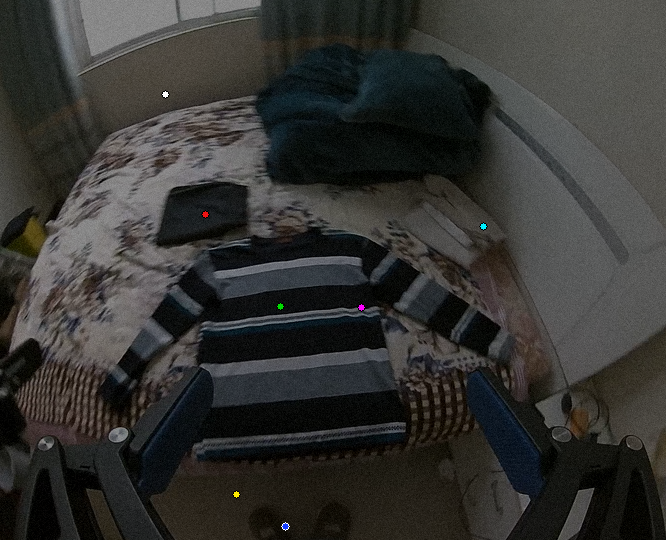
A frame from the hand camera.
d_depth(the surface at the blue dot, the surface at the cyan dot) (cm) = 18.1
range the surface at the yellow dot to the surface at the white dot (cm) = 148.7
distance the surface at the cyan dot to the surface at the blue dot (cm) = 96.8
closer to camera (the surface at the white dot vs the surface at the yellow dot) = surface at the yellow dot
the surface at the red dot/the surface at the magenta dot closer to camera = surface at the magenta dot
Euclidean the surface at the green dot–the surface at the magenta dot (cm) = 11.7
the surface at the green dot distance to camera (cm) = 42.0
